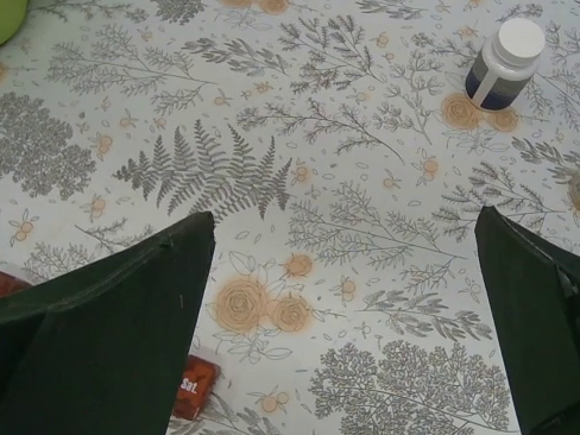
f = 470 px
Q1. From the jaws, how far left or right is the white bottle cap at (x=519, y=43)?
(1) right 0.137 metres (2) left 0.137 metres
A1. 1

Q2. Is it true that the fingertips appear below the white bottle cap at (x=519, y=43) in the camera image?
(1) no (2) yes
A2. 2

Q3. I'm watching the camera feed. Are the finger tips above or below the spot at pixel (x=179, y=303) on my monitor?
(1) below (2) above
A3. 2

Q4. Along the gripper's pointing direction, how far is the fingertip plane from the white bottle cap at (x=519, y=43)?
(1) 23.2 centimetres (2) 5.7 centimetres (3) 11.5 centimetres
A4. 1

